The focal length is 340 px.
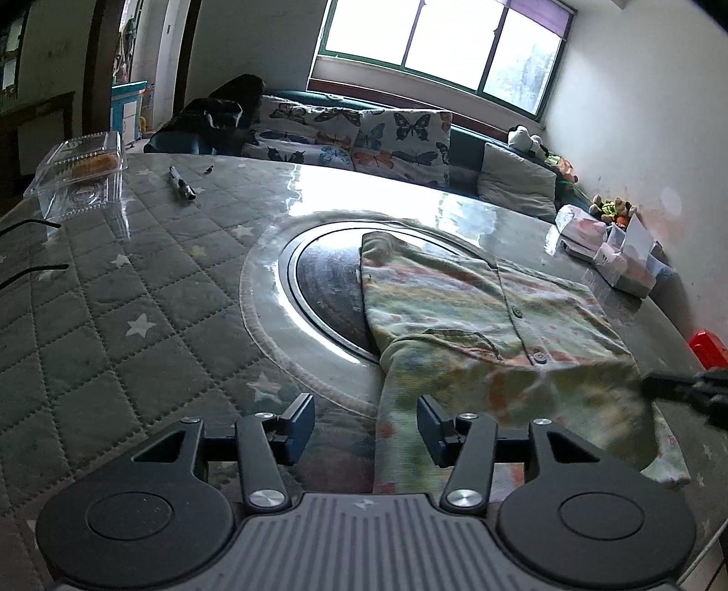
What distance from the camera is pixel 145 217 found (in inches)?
12.36

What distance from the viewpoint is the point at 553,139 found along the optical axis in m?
2.371

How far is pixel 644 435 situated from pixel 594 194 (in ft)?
8.175

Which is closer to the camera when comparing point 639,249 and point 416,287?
point 416,287

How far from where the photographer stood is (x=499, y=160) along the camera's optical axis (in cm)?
188.9

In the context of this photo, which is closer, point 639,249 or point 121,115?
point 639,249

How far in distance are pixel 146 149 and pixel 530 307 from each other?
4.807ft

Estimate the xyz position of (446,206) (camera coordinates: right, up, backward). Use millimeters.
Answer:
(137, 197, -551)

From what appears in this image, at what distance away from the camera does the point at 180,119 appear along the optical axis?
1094 millimetres

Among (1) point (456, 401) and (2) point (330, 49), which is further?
(2) point (330, 49)

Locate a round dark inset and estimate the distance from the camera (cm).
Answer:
(328, 291), 29.4 cm

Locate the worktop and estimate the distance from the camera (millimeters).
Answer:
(136,291), 228 millimeters

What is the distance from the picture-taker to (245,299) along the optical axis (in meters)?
0.255

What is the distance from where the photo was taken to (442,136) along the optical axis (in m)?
1.767

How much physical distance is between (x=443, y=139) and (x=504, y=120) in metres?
1.225

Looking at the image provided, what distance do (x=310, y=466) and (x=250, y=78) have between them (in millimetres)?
1992

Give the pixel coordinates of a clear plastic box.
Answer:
[82,167]

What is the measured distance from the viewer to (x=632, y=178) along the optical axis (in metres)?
1.605

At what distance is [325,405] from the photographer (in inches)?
7.87

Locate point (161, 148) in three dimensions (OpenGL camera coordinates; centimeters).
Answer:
(-83.4, 70.0, -105.8)
